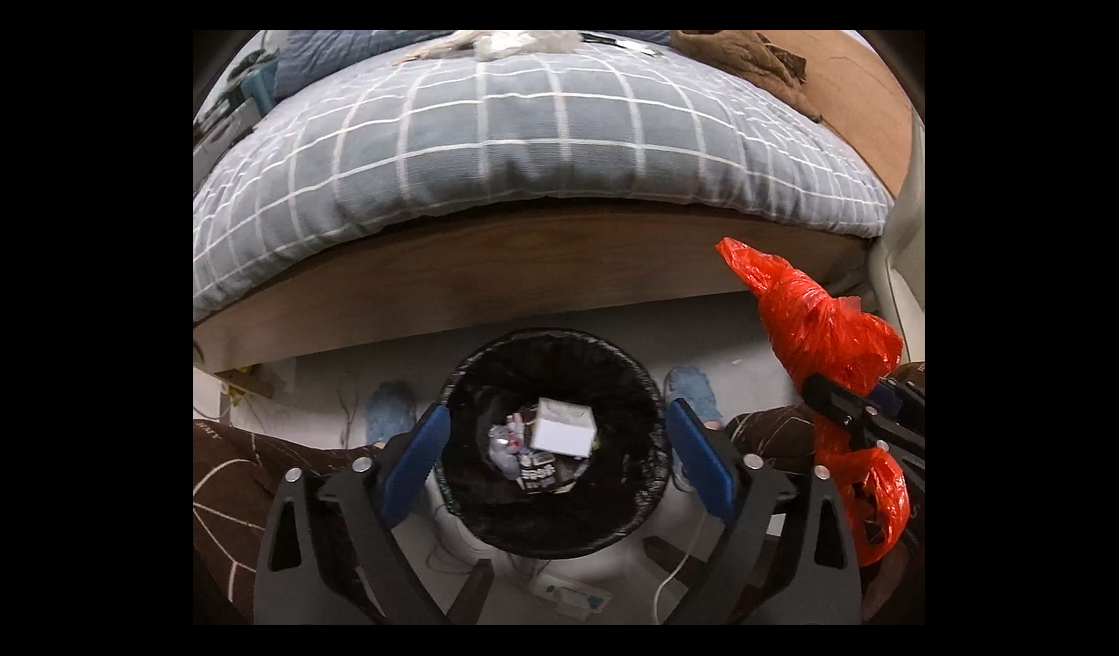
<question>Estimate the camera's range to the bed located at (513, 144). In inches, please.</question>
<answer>5.3 inches</answer>
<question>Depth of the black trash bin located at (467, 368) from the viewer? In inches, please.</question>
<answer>12.4 inches</answer>
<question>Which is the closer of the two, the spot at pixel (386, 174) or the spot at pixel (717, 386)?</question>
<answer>The spot at pixel (386, 174)</answer>
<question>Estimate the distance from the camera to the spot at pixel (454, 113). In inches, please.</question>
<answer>4.8 inches</answer>
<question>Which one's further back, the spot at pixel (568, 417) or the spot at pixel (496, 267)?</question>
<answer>The spot at pixel (568, 417)</answer>
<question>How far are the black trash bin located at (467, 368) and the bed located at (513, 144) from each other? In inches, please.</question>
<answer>9.8 inches</answer>
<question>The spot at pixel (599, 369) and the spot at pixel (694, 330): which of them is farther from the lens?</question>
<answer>The spot at pixel (694, 330)</answer>
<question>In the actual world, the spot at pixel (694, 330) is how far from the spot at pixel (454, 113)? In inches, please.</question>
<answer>26.0 inches</answer>
